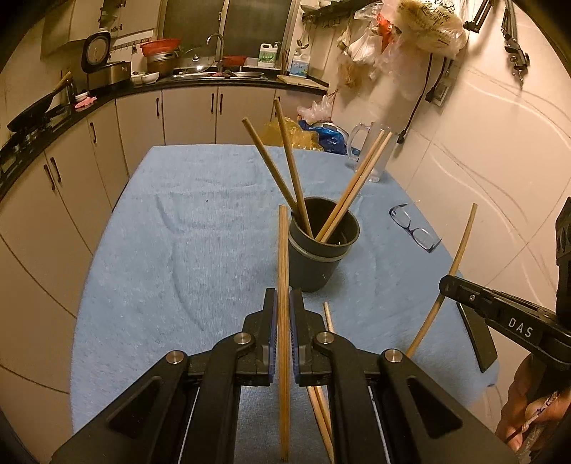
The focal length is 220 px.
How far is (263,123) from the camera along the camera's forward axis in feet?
4.363

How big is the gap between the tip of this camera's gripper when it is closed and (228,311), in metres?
0.146

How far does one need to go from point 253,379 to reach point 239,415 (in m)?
0.174

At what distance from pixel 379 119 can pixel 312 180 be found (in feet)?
1.987

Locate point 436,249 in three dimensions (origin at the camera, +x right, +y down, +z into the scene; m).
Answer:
(0.348, 0.026, 0.414)

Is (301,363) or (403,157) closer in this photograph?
(301,363)

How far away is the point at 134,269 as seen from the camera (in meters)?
0.253

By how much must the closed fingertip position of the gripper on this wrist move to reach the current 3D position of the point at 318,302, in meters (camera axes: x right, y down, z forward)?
(0.046, 0.051, 0.150)

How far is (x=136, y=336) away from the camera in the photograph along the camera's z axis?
0.644 ft

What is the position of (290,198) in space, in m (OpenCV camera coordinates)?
(0.007, -0.040, 0.224)

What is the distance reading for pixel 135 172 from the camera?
396 millimetres

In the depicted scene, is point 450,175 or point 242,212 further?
point 450,175

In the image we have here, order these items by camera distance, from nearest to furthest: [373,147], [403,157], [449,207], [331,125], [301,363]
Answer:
[301,363], [373,147], [449,207], [403,157], [331,125]

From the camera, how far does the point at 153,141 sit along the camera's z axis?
1220mm

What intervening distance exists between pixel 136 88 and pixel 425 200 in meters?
1.657

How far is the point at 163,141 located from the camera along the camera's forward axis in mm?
1245

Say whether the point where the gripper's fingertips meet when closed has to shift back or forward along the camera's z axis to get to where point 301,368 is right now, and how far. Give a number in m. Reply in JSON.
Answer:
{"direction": "back", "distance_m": 0.067}

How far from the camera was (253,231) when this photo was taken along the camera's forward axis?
34.6 cm

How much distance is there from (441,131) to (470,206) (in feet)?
0.842

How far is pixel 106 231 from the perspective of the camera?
28.0cm

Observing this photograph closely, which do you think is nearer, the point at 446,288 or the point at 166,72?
the point at 446,288

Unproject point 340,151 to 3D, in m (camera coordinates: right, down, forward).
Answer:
(0.257, -0.394, 0.924)

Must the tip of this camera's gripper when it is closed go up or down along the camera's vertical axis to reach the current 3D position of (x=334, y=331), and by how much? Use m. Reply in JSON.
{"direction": "down", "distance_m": 0.083}

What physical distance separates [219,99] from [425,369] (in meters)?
1.527

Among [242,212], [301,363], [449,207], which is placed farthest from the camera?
[449,207]

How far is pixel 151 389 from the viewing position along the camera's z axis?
4.7 cm

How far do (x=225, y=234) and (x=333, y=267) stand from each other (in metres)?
0.171
